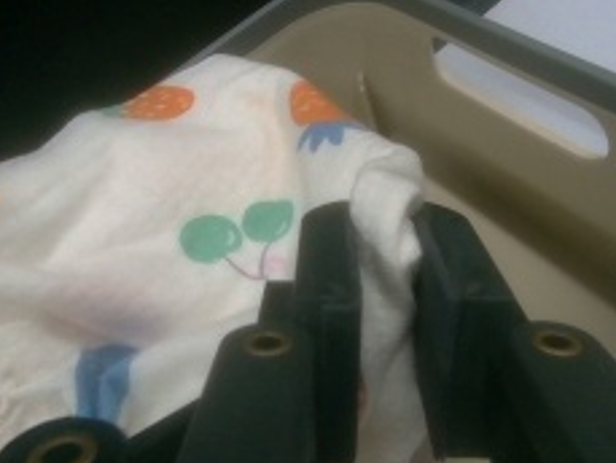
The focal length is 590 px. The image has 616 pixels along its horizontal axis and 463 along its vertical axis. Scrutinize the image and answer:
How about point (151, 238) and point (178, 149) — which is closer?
point (151, 238)

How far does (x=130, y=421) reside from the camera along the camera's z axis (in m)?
0.10

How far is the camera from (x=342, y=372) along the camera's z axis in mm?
75

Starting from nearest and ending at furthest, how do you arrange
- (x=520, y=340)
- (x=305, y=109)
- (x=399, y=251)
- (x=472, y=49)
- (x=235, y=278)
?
1. (x=520, y=340)
2. (x=399, y=251)
3. (x=235, y=278)
4. (x=305, y=109)
5. (x=472, y=49)

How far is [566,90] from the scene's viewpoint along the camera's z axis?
17.4cm

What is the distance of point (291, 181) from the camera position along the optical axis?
138mm

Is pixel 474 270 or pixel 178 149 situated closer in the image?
pixel 474 270

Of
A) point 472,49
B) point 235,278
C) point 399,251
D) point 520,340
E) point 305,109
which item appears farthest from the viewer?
point 472,49

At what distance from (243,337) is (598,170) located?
0.16 metres

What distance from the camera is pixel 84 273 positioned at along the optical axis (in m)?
0.12

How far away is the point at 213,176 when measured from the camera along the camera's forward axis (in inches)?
5.77

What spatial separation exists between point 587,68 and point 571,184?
0.05 m

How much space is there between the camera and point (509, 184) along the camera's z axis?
0.23 metres

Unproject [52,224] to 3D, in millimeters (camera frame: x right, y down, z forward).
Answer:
(-59, -2, 137)

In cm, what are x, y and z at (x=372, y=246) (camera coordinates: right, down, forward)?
(1.1, 0.2, 9.7)

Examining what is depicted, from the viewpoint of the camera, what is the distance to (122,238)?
134mm

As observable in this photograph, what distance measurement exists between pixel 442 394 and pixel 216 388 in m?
0.03

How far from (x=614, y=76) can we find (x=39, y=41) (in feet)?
2.51

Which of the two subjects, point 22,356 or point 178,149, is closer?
point 22,356

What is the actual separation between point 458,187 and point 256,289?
0.16m

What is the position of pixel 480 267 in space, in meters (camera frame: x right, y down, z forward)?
(0.024, 0.005, 0.082)

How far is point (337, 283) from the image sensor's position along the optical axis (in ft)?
0.25

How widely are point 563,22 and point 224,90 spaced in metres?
0.22
